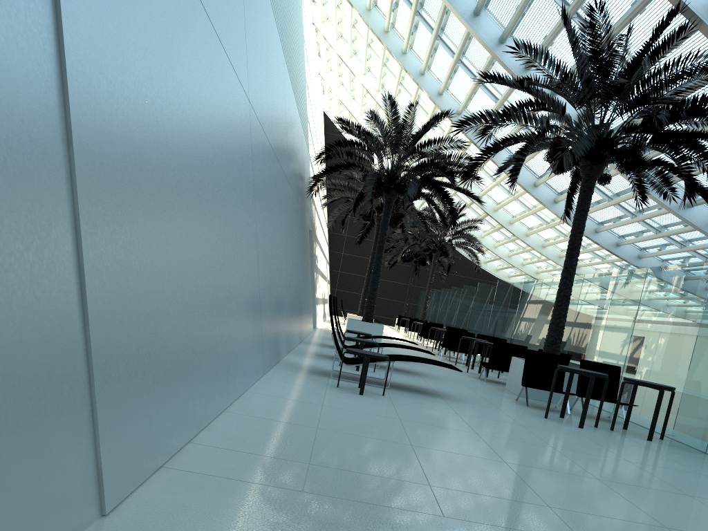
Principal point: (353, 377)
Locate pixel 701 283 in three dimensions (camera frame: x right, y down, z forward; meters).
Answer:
(5.11, -1.38, 8.87)

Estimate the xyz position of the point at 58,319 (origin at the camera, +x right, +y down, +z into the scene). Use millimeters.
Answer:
(-1115, -221, 2275)

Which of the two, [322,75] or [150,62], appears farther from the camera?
[322,75]

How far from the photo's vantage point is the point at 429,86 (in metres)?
21.7

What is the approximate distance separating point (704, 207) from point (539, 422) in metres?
12.1

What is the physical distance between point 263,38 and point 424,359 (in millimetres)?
5209

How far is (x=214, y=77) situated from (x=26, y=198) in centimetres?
370

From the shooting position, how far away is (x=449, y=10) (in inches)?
626

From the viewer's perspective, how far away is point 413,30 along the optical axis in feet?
65.8

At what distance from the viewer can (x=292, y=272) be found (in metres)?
12.2

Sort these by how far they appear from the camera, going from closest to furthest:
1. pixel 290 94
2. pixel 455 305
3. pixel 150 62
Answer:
pixel 150 62 < pixel 290 94 < pixel 455 305

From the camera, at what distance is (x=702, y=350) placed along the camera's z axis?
788 centimetres

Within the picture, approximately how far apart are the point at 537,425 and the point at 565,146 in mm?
4481

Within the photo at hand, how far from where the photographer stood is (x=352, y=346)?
1157cm

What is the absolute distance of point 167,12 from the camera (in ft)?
12.5

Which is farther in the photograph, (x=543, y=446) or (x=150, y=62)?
(x=543, y=446)

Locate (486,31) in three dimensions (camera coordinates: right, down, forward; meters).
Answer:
(3.46, -9.04, 15.75)

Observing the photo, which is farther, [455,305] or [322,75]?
[322,75]

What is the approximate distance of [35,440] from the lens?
2079mm

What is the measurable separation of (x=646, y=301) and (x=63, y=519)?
34.0 feet

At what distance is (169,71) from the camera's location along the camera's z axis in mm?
3824

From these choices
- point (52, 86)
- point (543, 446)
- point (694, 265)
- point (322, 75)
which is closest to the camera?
point (52, 86)

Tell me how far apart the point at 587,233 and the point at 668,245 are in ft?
9.23
